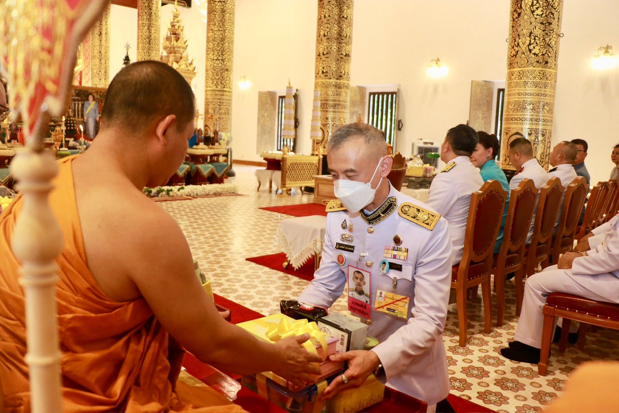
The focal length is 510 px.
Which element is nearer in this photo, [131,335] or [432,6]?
[131,335]

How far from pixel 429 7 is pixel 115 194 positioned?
16.1 metres

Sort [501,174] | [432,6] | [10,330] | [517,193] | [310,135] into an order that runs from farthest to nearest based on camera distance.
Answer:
[432,6]
[310,135]
[501,174]
[517,193]
[10,330]

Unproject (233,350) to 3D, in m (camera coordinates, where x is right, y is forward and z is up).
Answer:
(-0.18, 1.22, -0.35)

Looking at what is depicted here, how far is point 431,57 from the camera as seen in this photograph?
15.5 m

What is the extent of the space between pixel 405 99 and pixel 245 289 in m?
12.6

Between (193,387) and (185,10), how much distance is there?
25531 mm

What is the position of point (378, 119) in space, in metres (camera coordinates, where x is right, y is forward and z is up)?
(2.36, 17.33, 2.98)

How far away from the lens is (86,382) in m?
1.07

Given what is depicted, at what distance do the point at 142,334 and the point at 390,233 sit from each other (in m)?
1.17

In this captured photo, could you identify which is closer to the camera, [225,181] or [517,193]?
[517,193]

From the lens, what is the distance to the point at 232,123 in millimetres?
23094

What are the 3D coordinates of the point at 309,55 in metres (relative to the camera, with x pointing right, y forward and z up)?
(0.00, 18.97, 5.63)

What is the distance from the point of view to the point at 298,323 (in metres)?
1.51

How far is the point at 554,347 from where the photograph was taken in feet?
12.8

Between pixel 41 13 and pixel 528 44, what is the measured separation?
8181 mm

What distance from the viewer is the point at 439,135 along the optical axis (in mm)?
15531

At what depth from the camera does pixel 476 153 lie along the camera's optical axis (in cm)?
530

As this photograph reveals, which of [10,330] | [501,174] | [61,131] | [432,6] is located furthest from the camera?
[432,6]

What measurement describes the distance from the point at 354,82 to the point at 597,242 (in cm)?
1454

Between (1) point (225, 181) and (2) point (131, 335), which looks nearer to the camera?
(2) point (131, 335)

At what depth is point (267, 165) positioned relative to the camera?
13.0m

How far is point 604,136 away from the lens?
40.7 feet
